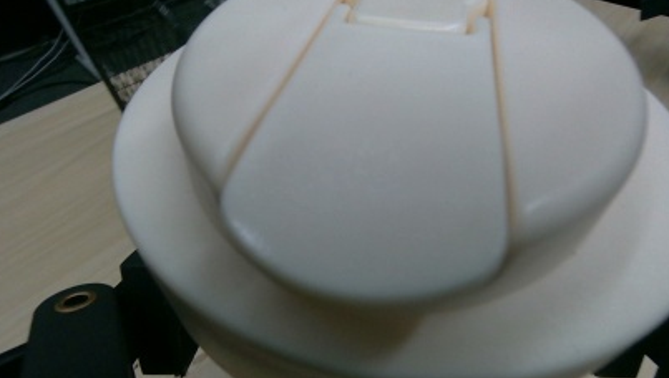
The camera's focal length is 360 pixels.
In this picture, how far from the camera is the spot at column 75, row 247?
~26.8 centimetres.
Depth check: which is nearer the camera, the spot at column 631, row 50 or the spot at column 63, row 254?
The spot at column 63, row 254.
For this image, is the camera closer to the spot at column 648, row 85 or not, when compared with the spot at column 30, row 256?
No.
I want to know how far the spot at column 78, row 174 is from the camera.
~31.9 centimetres.
